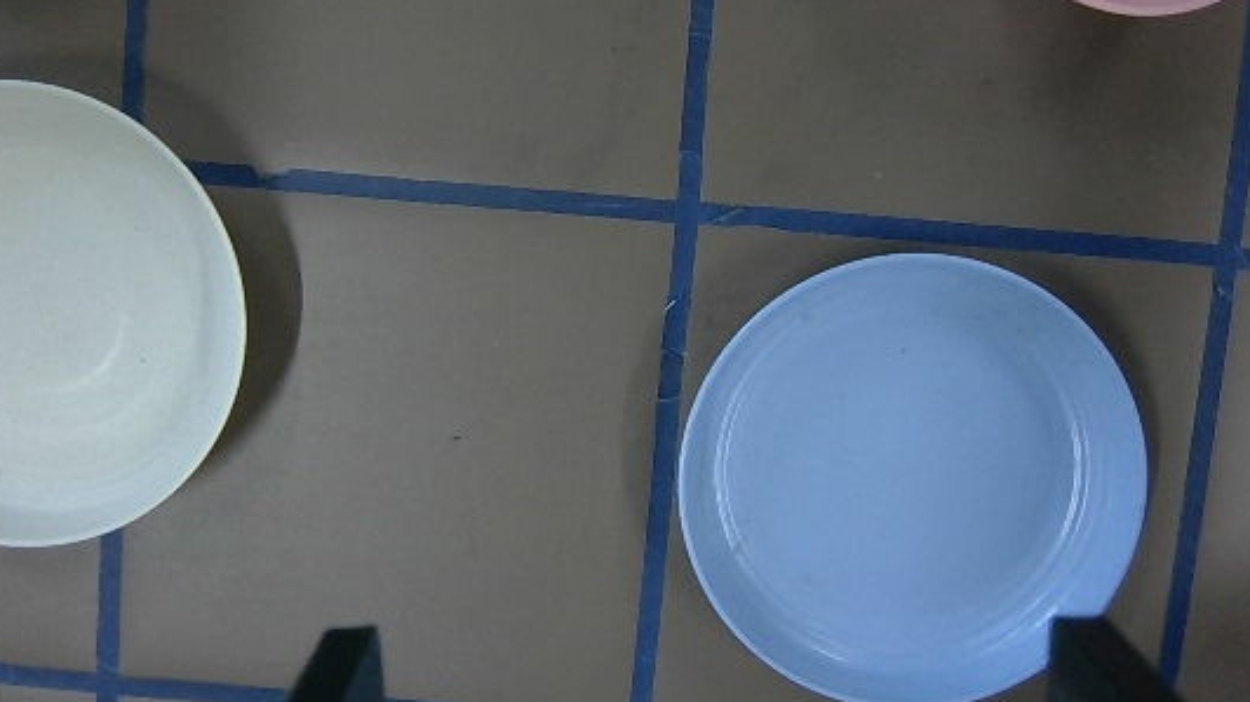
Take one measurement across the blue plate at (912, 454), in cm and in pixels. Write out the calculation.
Actual span ≈ 20.3 cm
Edge pixels: (739, 638), (1080, 322)
Span in the image = √((1080 - 739)² + (638 - 322)²) = 465 px
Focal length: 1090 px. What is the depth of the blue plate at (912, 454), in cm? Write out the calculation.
Depth = focal length · actual span / span in the image = 1090 · 20.3 / 465 = 47.6 cm
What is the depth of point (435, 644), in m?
0.50
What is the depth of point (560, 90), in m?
0.48
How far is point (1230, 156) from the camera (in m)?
0.48
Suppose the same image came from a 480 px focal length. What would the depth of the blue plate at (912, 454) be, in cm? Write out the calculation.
Depth = focal length · actual span / span in the image = 480 · 20.3 / 465 = 21.0 cm
